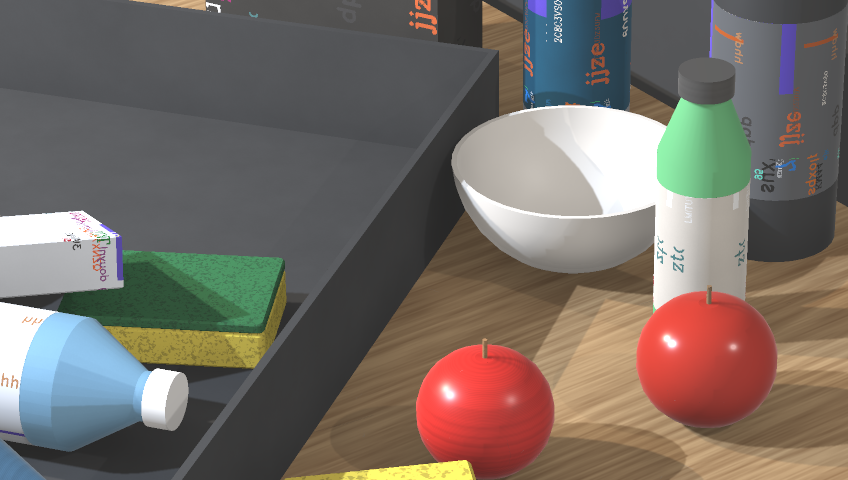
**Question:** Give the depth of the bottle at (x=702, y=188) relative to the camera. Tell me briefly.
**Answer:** Close to 5.2 feet.

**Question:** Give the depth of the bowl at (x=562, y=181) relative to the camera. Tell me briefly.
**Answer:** Close to 5.8 feet.

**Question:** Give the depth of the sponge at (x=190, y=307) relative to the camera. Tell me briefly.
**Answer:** Close to 5.3 feet.

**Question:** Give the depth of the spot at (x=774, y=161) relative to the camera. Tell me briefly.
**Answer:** Close to 5.5 feet.

